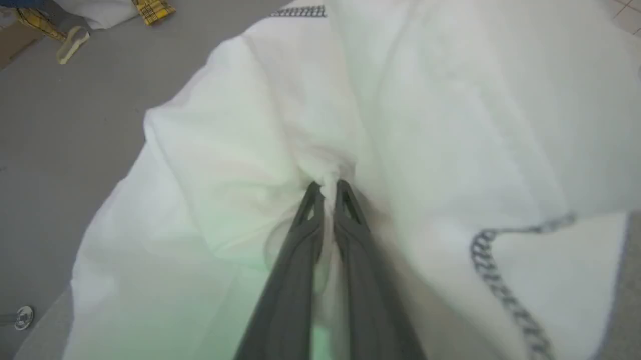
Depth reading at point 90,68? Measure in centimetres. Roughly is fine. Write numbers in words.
Seventy-seven centimetres.
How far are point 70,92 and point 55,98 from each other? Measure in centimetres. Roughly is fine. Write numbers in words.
Six centimetres.
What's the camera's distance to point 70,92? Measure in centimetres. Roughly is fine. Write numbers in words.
Seventy-four centimetres.
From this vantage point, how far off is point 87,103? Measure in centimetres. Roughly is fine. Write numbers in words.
Seventy-one centimetres.
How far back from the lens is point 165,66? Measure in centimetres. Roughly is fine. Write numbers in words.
Seventy-three centimetres.
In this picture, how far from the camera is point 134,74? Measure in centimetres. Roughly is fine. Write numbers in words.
Seventy-three centimetres.
